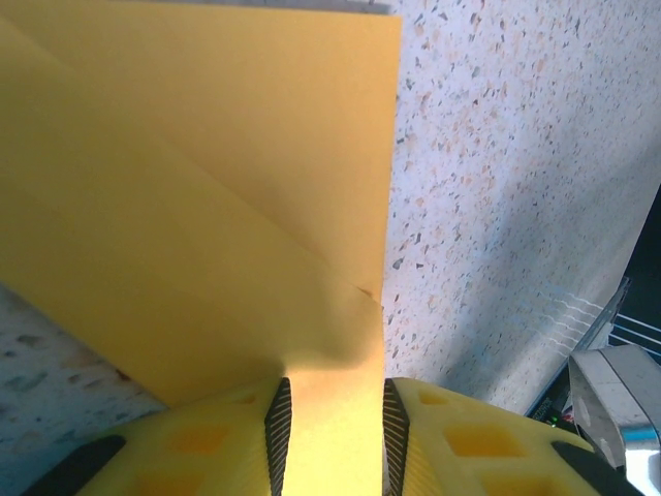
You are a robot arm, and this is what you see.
Operator: Can you measure the spot at pixel x=162, y=304 to the paper @ x=207, y=206? Give it in cm.
Robot: approximately 1.7cm
Operator: distance from the spot at pixel x=506, y=98 to the spot at pixel x=513, y=443? Give it in cm.
Robot: approximately 10.1cm
Operator: Find how much deeper the spot at pixel x=506, y=98 is than the spot at pixel x=160, y=322 in this image. Give it in cm.
Robot: approximately 5.7cm
